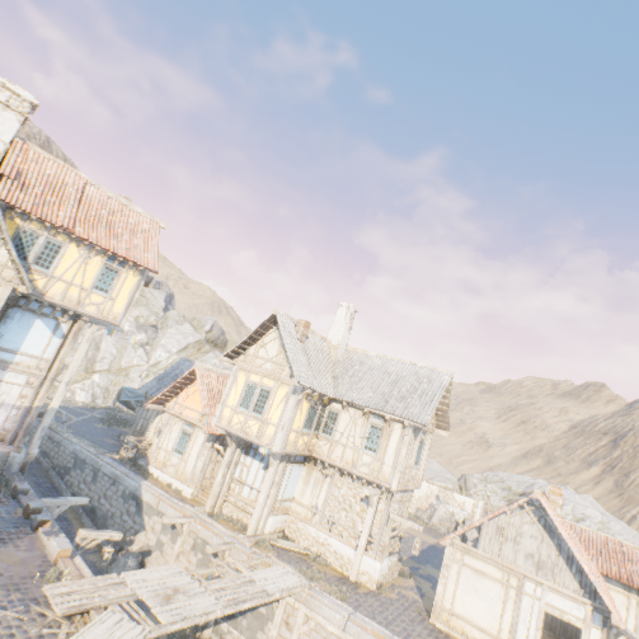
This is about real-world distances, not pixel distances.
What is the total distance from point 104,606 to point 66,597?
0.99 metres

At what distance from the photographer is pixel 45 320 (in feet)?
60.4

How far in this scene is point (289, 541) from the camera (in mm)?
19794

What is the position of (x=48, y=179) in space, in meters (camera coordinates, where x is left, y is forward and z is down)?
(11.76, 18.17, -6.17)

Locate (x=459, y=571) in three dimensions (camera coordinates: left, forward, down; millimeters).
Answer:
(-5643, 16716, 9977)

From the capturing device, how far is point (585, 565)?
14.2 meters

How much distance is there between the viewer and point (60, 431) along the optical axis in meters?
26.2

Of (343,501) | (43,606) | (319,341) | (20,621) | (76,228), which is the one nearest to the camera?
(20,621)

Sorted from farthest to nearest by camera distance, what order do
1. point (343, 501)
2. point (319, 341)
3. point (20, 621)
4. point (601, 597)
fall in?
point (319, 341), point (343, 501), point (601, 597), point (20, 621)

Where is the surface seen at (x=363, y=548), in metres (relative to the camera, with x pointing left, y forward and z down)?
(-2.03, 18.58, 9.96)

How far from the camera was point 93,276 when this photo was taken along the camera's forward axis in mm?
18933

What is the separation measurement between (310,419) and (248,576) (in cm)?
685

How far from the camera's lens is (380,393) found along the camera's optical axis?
2055cm

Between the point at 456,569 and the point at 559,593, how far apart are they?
3660mm

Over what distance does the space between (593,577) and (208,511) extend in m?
15.9

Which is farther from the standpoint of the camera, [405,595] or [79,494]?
[79,494]

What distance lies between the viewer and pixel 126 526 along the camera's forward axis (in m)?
21.1

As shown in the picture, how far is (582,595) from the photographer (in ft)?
47.7

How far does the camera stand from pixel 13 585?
11.4 metres

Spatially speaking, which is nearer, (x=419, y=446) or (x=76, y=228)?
(x=76, y=228)

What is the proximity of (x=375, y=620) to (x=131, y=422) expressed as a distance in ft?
85.7

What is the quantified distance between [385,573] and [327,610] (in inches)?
185

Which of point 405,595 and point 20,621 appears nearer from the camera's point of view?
point 20,621
